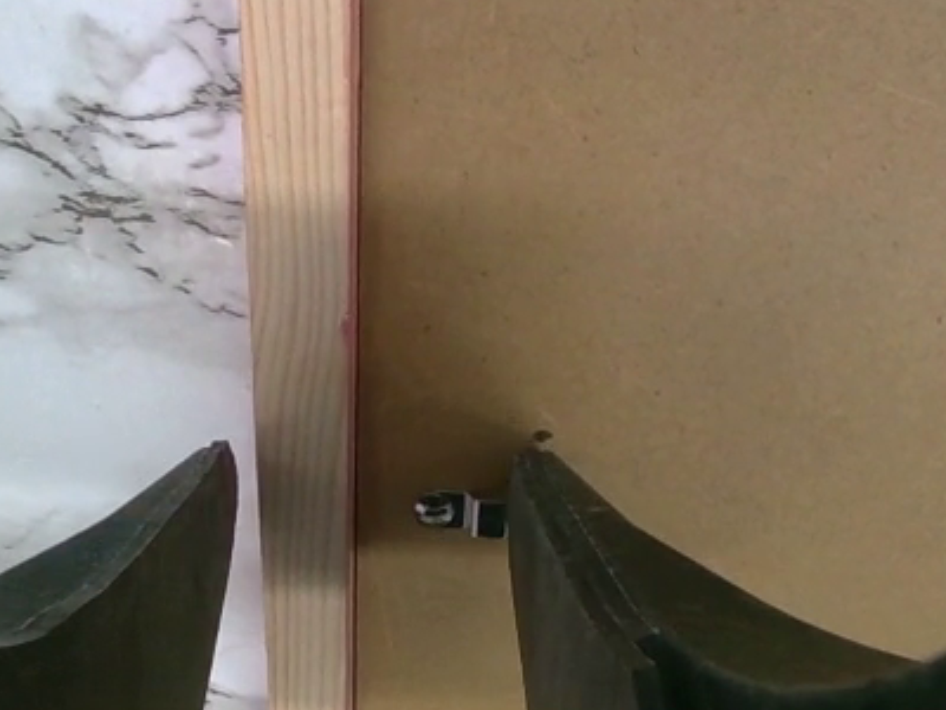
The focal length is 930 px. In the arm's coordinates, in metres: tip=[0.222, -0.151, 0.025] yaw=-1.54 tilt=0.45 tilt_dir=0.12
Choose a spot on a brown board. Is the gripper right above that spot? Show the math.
Brown board: pixel (767, 81)
Where the gripper would land: (381, 455)
Offset right in the picture: about 0.054 m
Offset up in the picture: about 0.060 m
Picture right, in the arm's axes = (cos(yaw), sin(yaw)) = (cos(-1.54), sin(-1.54)) = (0.031, -1.000)
Picture up, in the arm's axes = (-sin(yaw), cos(yaw)) = (1.000, 0.031)
Move = offset right * picture right + offset up * picture up = 0.054 * (0.031, -1.000) + 0.060 * (1.000, 0.031) = (0.062, -0.052) m
Goal = tip + move = (0.222, -0.151) + (0.062, -0.052) = (0.284, -0.203) m
Length of the move = sqrt(0.062^2 + (-0.052)^2) = 0.081 m
Lined up (within 0.02 m)? 0.081 >= 0.02, so no
